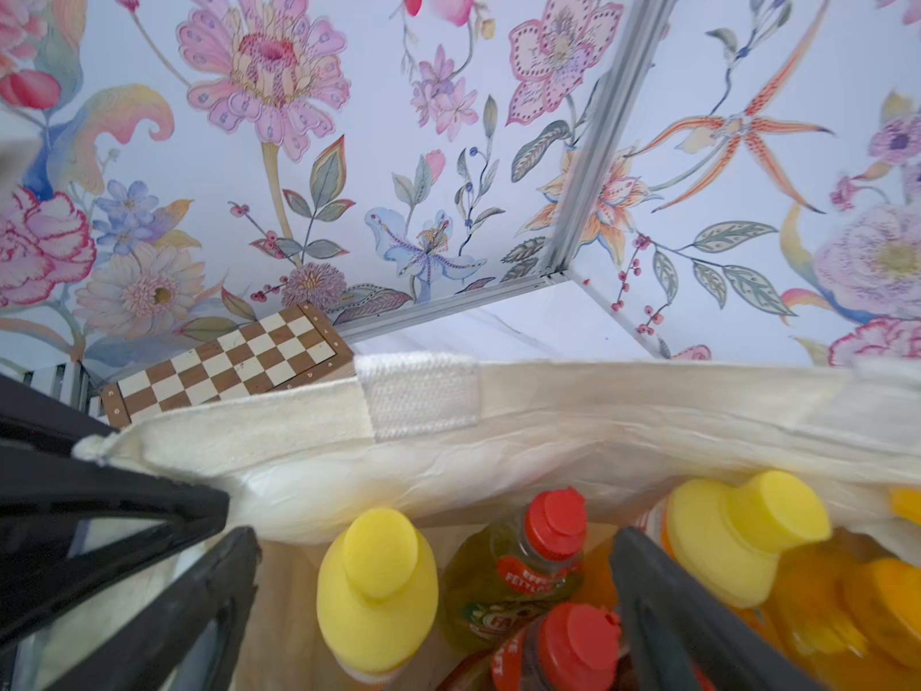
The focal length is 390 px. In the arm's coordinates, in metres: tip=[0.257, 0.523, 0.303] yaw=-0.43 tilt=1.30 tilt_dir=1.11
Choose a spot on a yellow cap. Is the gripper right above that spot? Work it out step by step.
Yellow cap: at (379, 577)
Going straight down, the gripper lands at: (413, 629)
Gap right in the image ≈ -0.014 m
Gap up in the image ≈ 0.009 m
Image right, in the arm's axes = (cos(yaw), sin(yaw)) = (cos(-0.43), sin(-0.43)) = (0.909, -0.417)
Image up, in the arm's axes = (-sin(yaw), cos(yaw)) = (0.417, 0.909)
Move = gap right · image right + gap up · image up = -0.014 · (0.909, -0.417) + 0.009 · (0.417, 0.909) = (-0.009, 0.014) m
New position = tip + move = (0.257, 0.523) + (-0.009, 0.014) = (0.248, 0.537) m
Length of the move = √((-0.009)² + 0.014²) = 0.017 m
Lined up (within 0.02 m)? 0.017 < 0.02, so yes
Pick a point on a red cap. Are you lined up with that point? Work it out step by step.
Red cap: at (555, 524)
Going straight down, the gripper lands at: (413, 629)
Gap right in the image ≈ 0.070 m
Gap up in the image ≈ 0.045 m
Image right, in the arm's axes = (cos(yaw), sin(yaw)) = (cos(-0.43), sin(-0.43)) = (0.909, -0.417)
Image up, in the arm's axes = (-sin(yaw), cos(yaw)) = (0.417, 0.909)
Move = gap right · image right + gap up · image up = 0.070 · (0.909, -0.417) + 0.045 · (0.417, 0.909) = (0.082, 0.012) m
New position = tip + move = (0.257, 0.523) + (0.082, 0.012) = (0.339, 0.535) m
Length of the move = √(0.082² + 0.012²) = 0.083 m
Lined up (within 0.02 m)? 0.083 ≥ 0.02, so no
